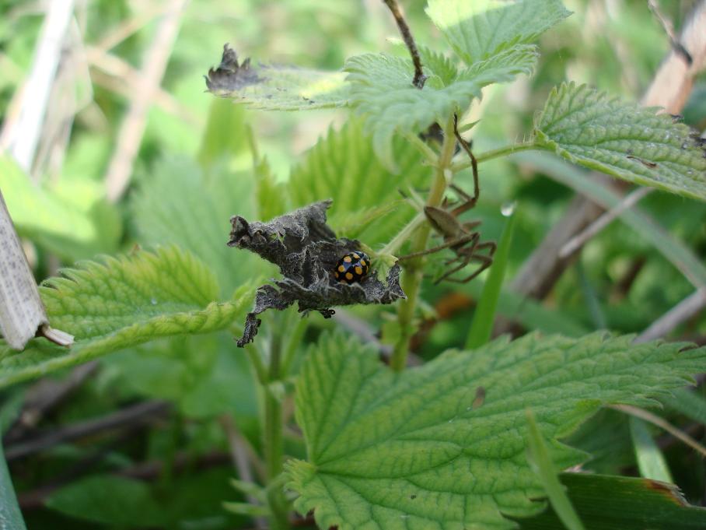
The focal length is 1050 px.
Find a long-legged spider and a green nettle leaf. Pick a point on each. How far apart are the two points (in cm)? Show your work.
Long-legged spider: pixel (459, 230), depth ≈ 13.1 cm
Green nettle leaf: pixel (414, 103), depth ≈ 11.2 cm
Difference across the image ≈ 1.5 cm
Depth difference = 13.1 - 11.2 = 1.9 cm
Straight-line distance = √(difference across the image² + depth difference²) = √(1.5² + 1.9²) = 2.4 cm
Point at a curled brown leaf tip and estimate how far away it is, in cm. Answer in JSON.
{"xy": [305, 265], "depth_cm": 12.0}
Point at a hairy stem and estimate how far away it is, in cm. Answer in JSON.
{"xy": [420, 247], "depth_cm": 13.5}
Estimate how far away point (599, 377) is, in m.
0.126
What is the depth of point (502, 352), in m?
0.135
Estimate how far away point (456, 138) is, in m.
0.129
